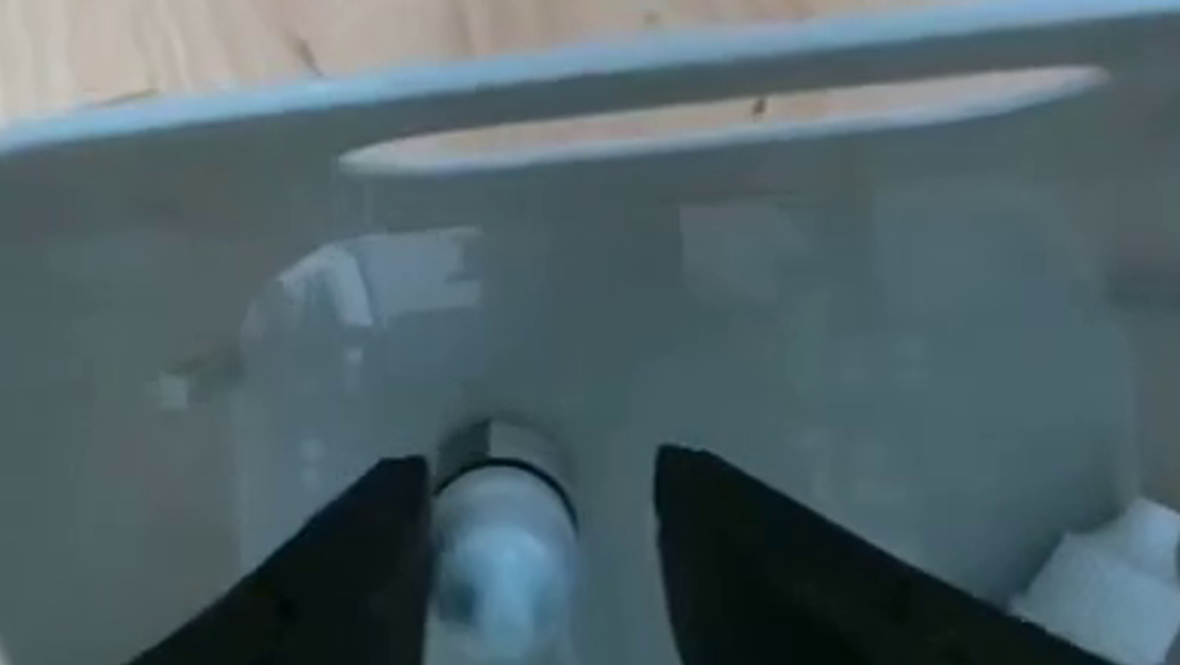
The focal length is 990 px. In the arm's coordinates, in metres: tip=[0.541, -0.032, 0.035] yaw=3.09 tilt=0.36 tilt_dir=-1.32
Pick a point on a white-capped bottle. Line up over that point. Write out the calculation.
White-capped bottle: at (501, 565)
Where the gripper would land: (536, 463)
Gap right in the picture ~ -0.004 m
Gap up in the picture ~ -0.007 m
Picture right, in the arm's axes = (cos(yaw), sin(yaw)) = (cos(3.09), sin(3.09)) = (-0.999, 0.052)
Picture up, in the arm's axes = (-sin(yaw), cos(yaw)) = (-0.052, -0.999)
Move = gap right * picture right + gap up * picture up = -0.004 * (-0.999, 0.052) + (-0.007) * (-0.052, -0.999) = (0.004, 0.007) m
New position = tip + move = (0.541, -0.032) + (0.004, 0.007) = (0.545, -0.025) m
Length of the move = sqrt(0.004**2 + 0.007**2) = 0.008 m
Lined up before the move (within 0.02 m)? 0.008 < 0.02, so yes
